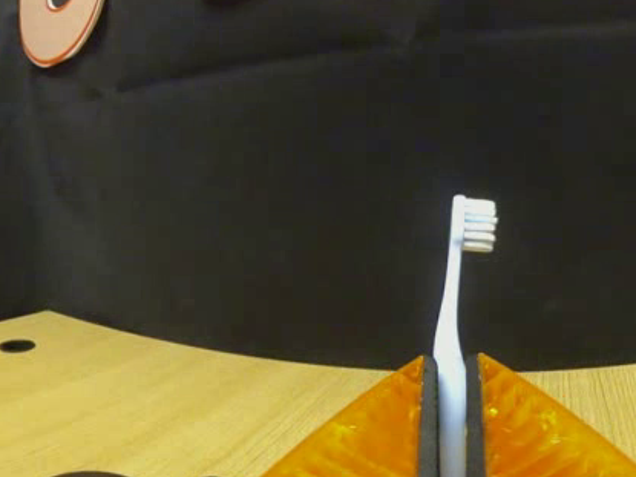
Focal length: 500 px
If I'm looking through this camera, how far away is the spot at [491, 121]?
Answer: around 29.7 cm
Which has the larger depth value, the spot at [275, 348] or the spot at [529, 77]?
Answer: the spot at [275, 348]
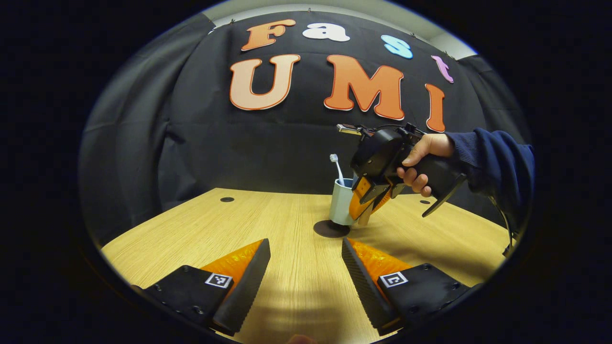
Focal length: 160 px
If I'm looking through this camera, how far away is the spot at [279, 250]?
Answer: around 27.4 cm
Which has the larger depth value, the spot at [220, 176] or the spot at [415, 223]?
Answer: the spot at [220, 176]
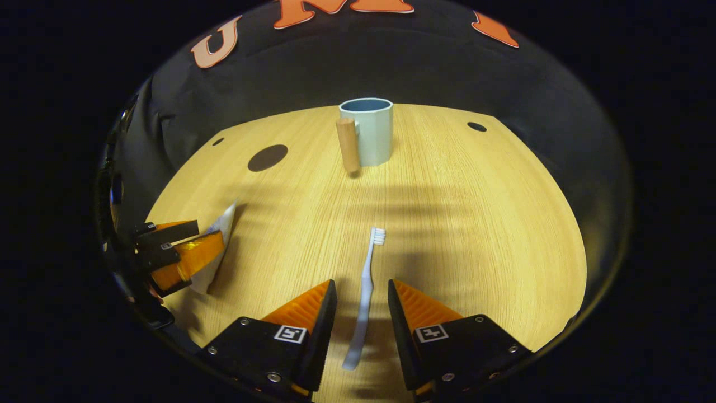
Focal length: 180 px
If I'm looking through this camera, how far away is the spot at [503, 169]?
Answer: around 23.3 cm
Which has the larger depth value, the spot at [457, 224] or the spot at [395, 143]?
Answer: the spot at [395, 143]
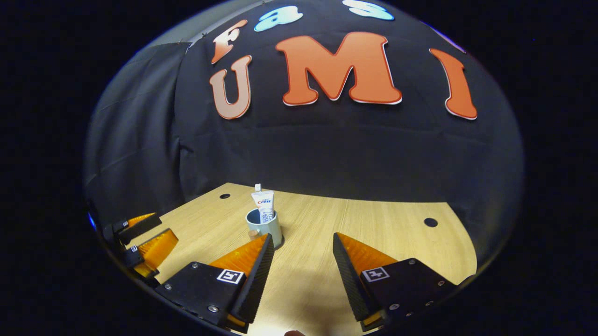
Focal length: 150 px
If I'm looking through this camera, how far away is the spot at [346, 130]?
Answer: around 39.4 cm
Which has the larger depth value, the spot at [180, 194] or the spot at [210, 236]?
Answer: the spot at [180, 194]
